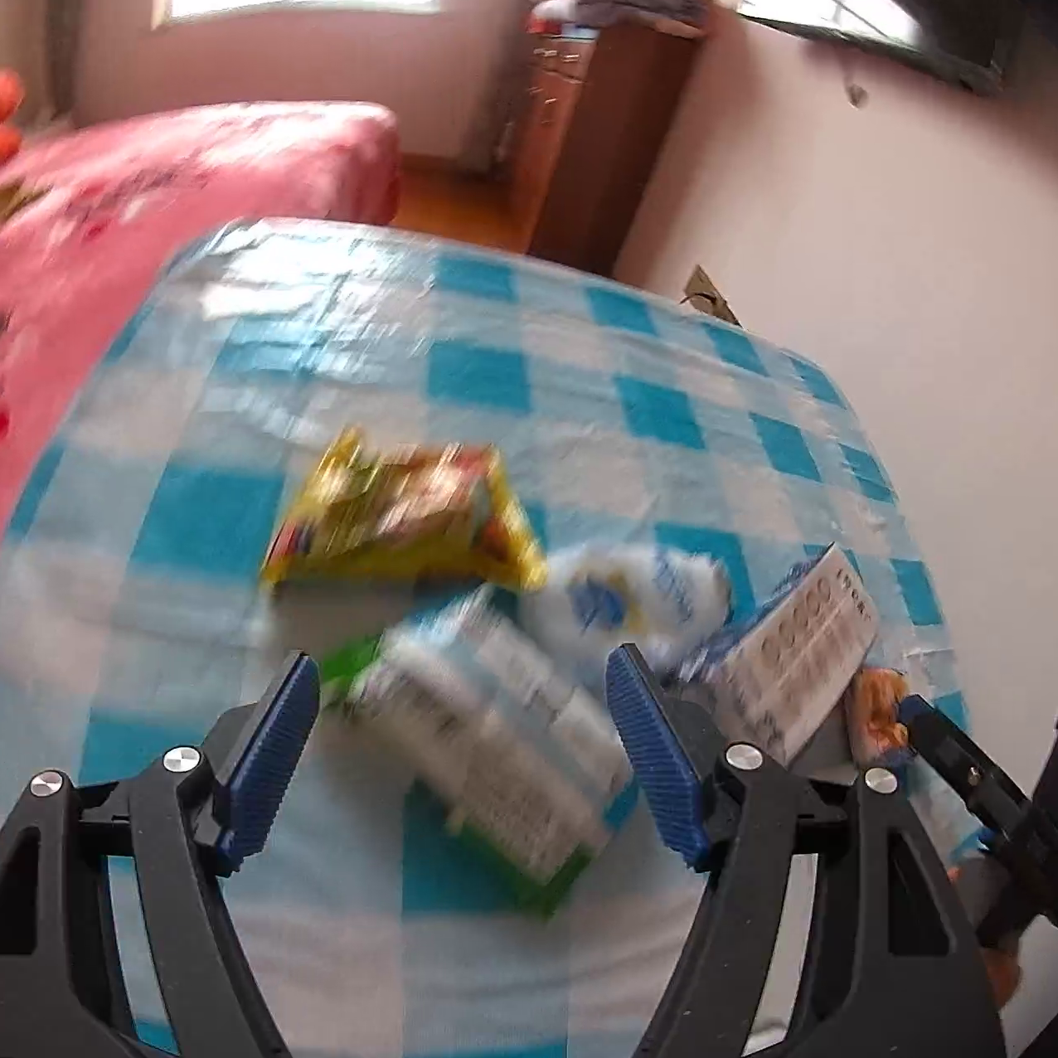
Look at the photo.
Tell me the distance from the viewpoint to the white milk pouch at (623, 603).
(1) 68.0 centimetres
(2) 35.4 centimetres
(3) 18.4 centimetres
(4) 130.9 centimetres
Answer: (3)
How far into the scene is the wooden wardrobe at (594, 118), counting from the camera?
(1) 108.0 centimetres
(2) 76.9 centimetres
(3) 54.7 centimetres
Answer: (1)
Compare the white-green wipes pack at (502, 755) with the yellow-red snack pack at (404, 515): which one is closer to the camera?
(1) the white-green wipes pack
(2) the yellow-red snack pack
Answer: (1)
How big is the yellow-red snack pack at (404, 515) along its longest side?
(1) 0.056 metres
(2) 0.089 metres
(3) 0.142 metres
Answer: (2)
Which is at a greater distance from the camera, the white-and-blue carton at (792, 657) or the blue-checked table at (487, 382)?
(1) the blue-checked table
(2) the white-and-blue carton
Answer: (1)
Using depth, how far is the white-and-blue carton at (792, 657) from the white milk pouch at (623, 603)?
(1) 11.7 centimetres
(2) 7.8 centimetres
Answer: (2)
